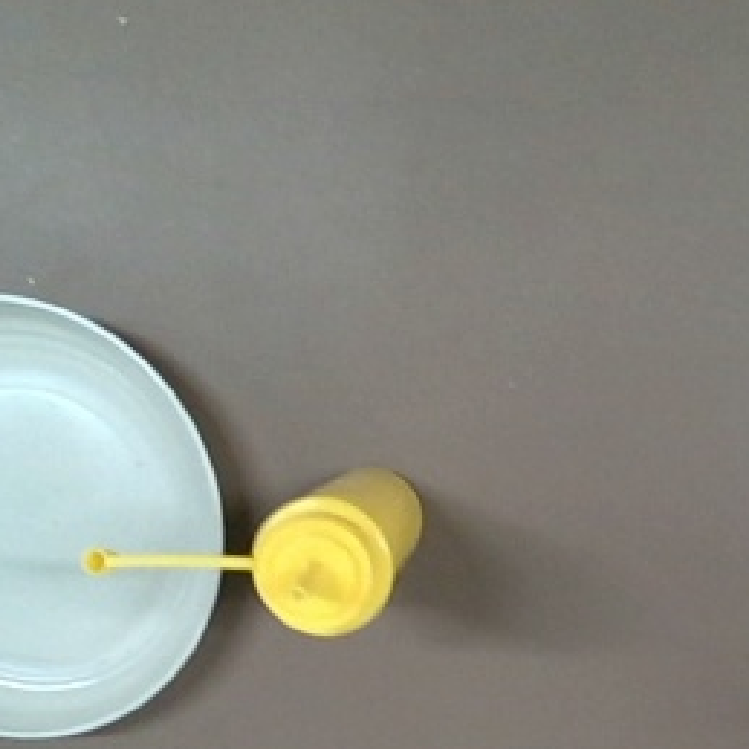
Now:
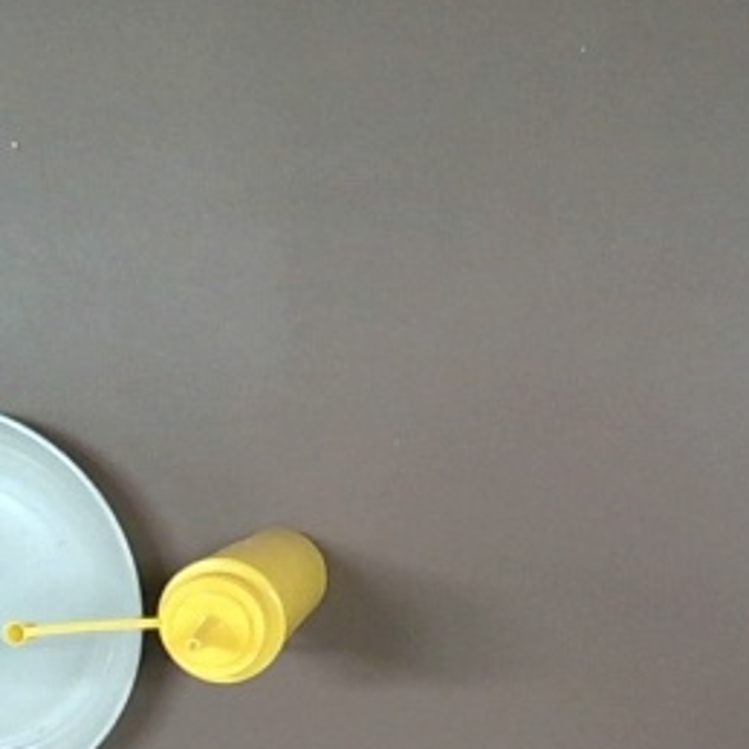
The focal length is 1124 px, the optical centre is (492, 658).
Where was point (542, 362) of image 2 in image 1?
[679, 309]
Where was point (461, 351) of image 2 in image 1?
[592, 289]
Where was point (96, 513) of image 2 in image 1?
[182, 436]
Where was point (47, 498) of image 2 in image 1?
[130, 415]
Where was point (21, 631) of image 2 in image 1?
[102, 560]
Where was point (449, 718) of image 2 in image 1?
[540, 687]
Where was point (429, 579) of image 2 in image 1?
[533, 536]
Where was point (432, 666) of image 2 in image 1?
[527, 630]
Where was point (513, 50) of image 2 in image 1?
out of view
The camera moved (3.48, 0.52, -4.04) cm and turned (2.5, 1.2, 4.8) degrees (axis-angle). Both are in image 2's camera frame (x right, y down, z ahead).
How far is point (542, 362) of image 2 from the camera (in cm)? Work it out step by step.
Same point in image 1: (679, 309)
Lens distortion: small
Corrected for the turn = (679, 309) rotated by (-2.5, -1.2, -4.8) degrees = (625, 350)
Shift in x = 625 - 542 = 83 px
Pixels from centre = 625 - 492 = 133 px
Depth = (focal length · move right - pixels from centre · move ahead) / shift = (1124 · 3.48 - 133 · (-4.04)) / 83 = (3911.52 - (-537.32)) / 83 = 4448.84 / 83 = 53.6 cm
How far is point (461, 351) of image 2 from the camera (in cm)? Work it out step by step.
Same point in image 1: (592, 289)
Lens distortion: small
Corrected for the turn = (592, 289) rotated by (-2.5, -1.2, -4.8) degrees = (538, 337)
Shift in x = 538 - 461 = 77 px
Pixels from centre = 538 - 492 = 46 px
Depth = (focal length · move right - pixels from centre · move ahead) / shift = (1124 · 3.48 - 46 · (-4.04)) / 77 = (3911.52 - (-185.84)) / 77 = 4097.36 / 77 = 53.2 cm
